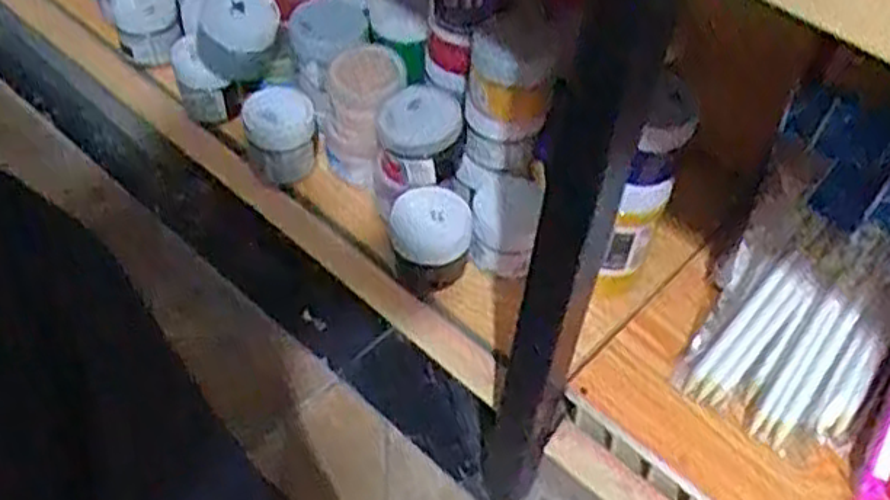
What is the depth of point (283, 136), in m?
0.709
